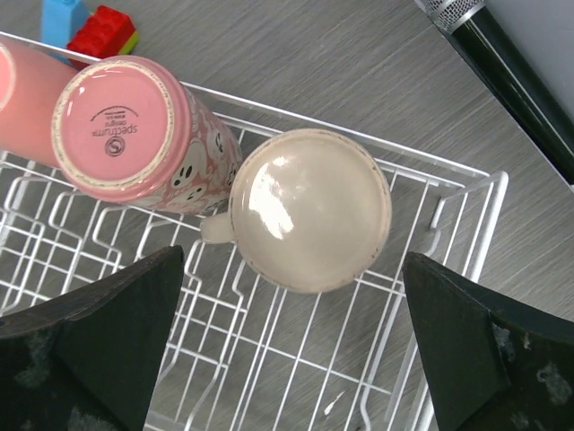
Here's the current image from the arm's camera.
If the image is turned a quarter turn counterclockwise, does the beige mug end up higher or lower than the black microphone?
lower
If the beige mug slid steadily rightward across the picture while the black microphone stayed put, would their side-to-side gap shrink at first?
yes
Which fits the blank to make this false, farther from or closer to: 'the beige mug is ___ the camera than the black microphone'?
farther from
